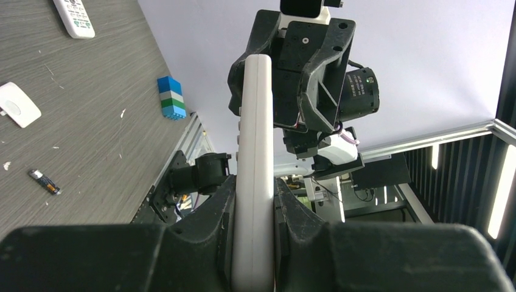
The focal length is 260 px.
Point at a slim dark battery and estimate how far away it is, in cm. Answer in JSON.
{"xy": [44, 180], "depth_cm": 32.5}
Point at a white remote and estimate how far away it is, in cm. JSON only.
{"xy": [78, 28], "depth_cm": 41.9}
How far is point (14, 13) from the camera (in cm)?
34.5
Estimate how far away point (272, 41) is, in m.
0.23
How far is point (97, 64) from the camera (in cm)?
47.1
